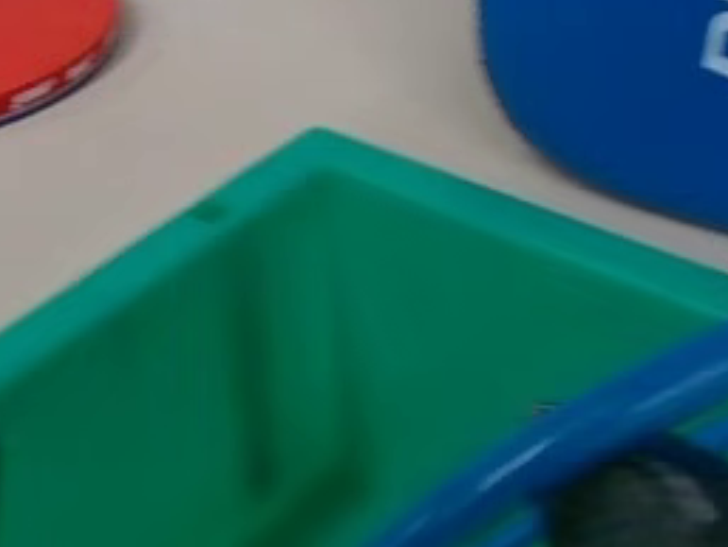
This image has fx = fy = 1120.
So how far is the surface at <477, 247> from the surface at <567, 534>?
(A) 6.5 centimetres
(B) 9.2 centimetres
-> B
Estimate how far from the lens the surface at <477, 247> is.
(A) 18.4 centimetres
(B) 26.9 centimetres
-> A
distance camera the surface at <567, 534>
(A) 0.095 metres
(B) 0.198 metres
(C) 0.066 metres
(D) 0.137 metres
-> A
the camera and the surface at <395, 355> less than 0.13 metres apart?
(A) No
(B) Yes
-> A
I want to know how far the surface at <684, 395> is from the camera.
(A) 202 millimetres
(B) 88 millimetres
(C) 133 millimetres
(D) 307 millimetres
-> B
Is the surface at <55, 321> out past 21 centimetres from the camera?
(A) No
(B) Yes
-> A
